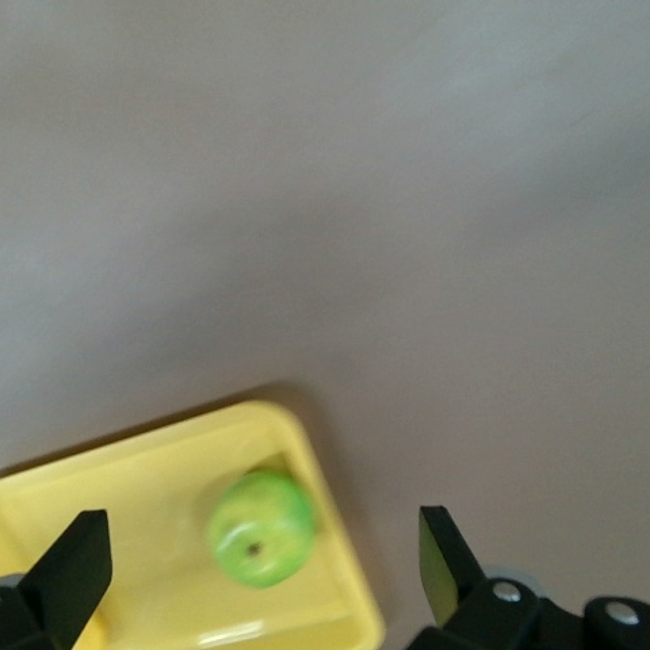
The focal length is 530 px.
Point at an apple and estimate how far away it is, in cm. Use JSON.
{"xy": [260, 528], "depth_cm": 38.2}
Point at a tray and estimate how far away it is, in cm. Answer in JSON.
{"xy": [122, 494], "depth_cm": 45.1}
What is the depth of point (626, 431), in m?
0.402
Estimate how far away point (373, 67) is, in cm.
34.3
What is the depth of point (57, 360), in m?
0.428
